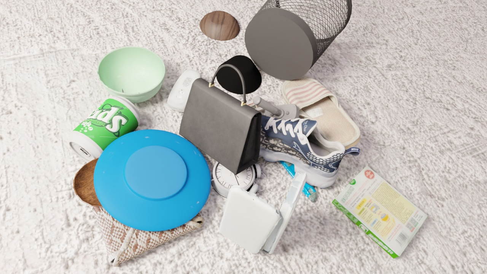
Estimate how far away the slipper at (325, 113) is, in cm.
84.6
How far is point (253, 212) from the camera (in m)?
0.579
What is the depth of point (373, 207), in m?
0.753
